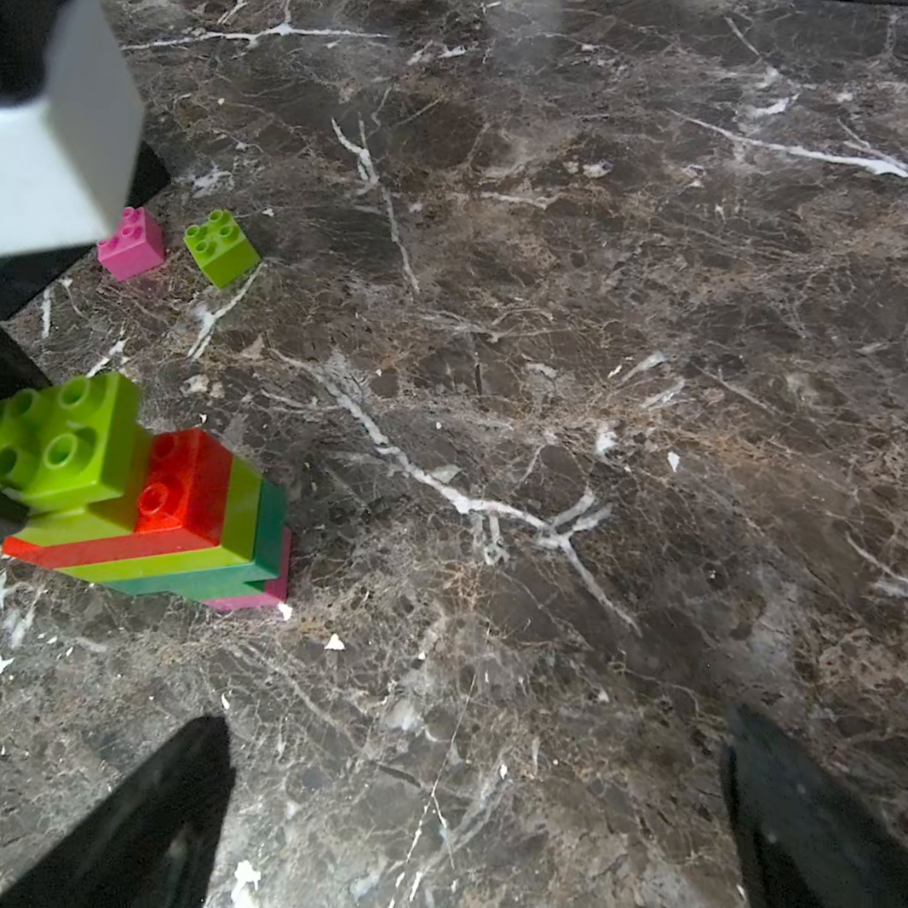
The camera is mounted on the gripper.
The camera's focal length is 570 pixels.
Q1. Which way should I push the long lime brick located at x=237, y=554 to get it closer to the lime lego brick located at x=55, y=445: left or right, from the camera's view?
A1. left

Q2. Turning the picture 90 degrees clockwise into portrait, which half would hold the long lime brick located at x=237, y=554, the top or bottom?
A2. top

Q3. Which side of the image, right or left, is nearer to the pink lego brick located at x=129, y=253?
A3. left

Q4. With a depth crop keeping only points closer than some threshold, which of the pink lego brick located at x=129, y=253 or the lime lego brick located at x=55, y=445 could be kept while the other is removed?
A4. the lime lego brick

